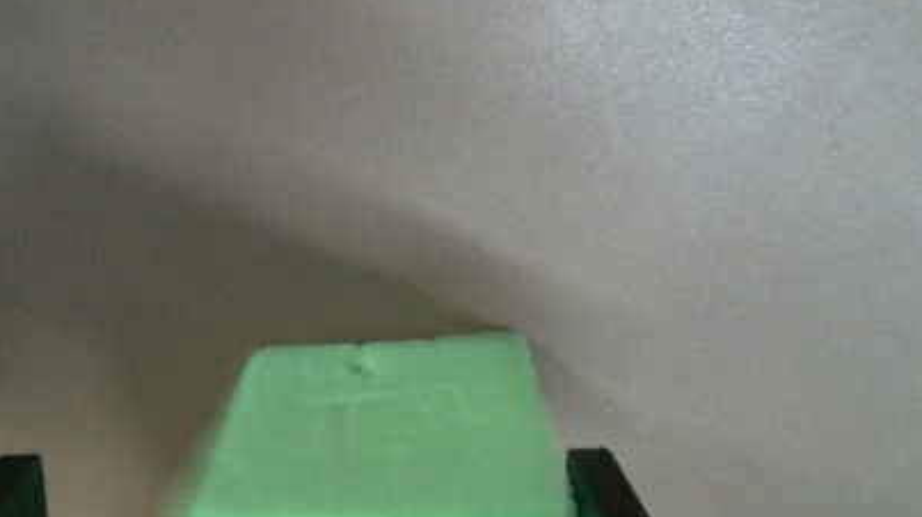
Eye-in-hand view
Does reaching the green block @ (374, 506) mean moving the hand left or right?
Right, no doubt.
